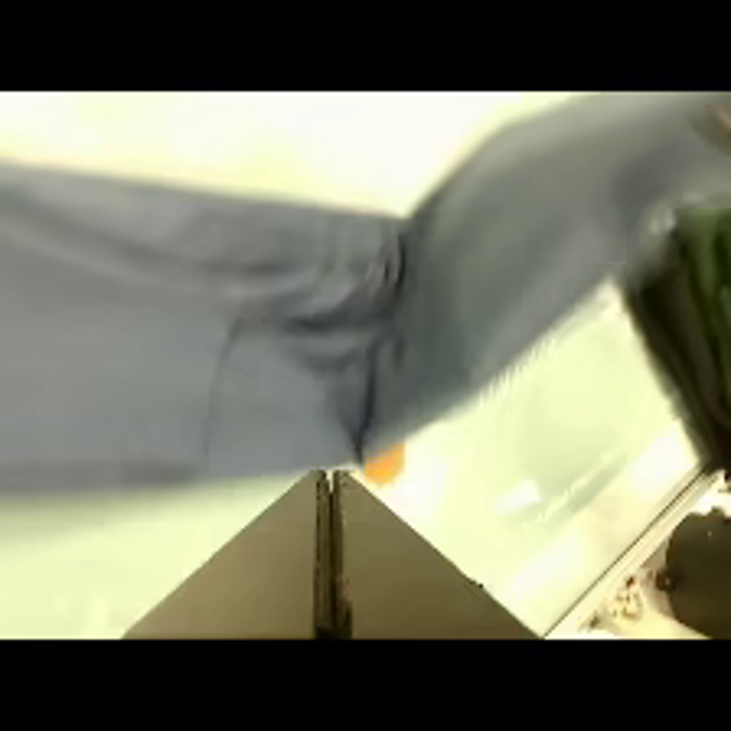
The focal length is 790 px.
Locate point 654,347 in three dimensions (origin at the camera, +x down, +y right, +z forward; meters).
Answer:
(-0.026, 0.266, 0.666)

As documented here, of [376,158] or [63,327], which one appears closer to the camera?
[63,327]

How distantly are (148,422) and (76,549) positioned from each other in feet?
0.243

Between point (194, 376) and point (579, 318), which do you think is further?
point (579, 318)

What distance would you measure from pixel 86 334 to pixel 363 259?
187mm

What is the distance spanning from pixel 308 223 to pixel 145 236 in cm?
10.7

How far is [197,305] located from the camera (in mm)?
441

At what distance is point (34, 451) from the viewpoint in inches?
15.21

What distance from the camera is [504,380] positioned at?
0.568m

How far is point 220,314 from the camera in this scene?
1.471 feet

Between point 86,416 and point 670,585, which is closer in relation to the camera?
point 86,416

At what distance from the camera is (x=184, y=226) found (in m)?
0.440

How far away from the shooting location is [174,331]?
1.418ft

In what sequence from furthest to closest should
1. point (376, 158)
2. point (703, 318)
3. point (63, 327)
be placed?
point (703, 318), point (376, 158), point (63, 327)

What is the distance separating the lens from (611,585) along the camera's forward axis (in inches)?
23.70

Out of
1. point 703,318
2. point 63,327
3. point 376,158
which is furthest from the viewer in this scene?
point 703,318

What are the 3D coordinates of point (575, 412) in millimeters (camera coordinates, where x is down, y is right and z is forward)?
(27, 182, 607)

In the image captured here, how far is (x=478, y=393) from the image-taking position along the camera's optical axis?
1.814 ft

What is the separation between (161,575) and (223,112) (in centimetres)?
26.5

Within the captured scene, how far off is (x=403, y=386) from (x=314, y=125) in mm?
176

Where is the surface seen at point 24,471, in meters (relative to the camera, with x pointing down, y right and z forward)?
(0.046, -0.155, 0.383)

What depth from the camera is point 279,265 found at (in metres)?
0.473

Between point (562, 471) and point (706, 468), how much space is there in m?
0.184
